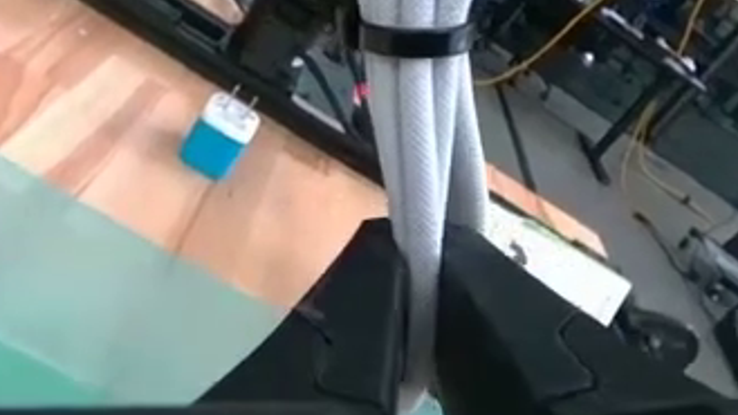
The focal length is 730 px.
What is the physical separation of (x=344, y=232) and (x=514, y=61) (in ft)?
12.768

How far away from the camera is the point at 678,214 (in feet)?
14.247

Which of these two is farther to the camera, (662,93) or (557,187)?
(662,93)

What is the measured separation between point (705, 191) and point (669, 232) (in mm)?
586

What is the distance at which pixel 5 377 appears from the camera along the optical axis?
26.7 cm

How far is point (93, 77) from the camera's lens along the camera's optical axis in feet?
1.453

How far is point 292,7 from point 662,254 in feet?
12.115

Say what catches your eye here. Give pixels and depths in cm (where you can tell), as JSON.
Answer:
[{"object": "small blue cube", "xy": [220, 135], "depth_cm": 42.4}, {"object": "black tie", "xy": [407, 39]}]

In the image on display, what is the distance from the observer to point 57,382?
278 millimetres

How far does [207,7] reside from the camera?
1.873 ft

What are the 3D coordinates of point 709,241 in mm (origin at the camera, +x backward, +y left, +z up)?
(-3913, -1790, -168)

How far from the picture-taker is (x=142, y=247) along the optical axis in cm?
25.8

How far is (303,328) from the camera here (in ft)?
0.242

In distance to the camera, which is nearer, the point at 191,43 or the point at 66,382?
the point at 66,382

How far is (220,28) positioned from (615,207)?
3.726 metres

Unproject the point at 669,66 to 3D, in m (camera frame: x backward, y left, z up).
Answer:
(-4.070, -1.681, 0.797)

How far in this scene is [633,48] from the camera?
4064 millimetres

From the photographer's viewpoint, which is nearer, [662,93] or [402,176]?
[402,176]
